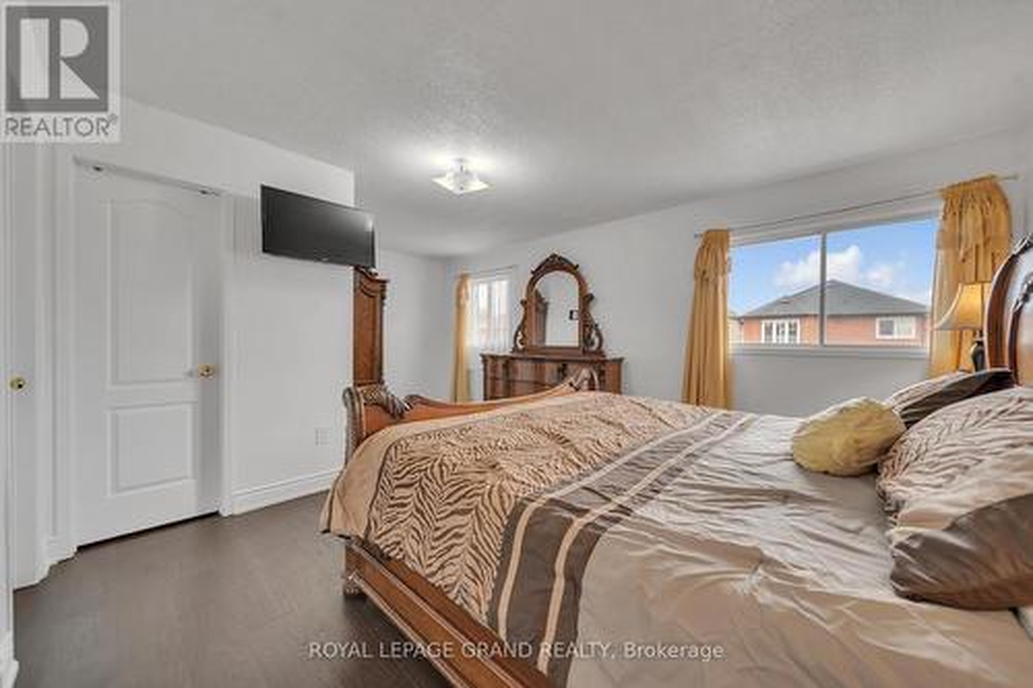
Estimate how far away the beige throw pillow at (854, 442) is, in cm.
135.6
